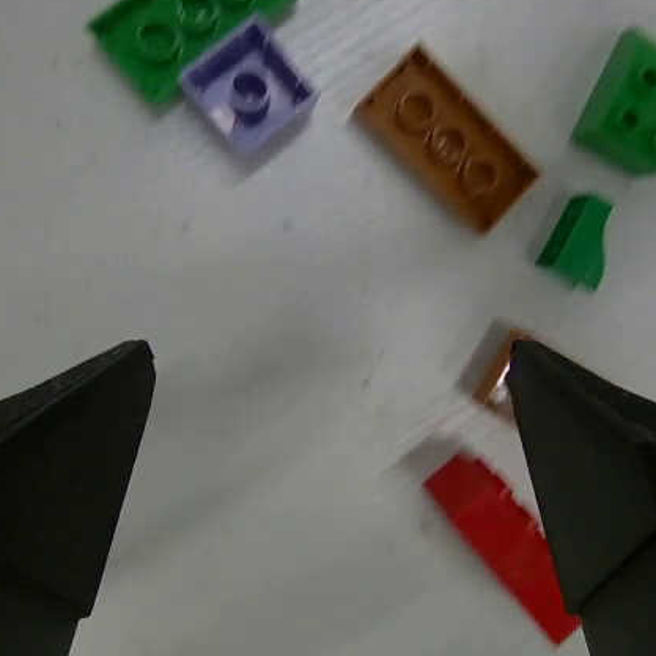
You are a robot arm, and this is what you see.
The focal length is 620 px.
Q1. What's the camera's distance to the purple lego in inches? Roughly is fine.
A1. 8in.

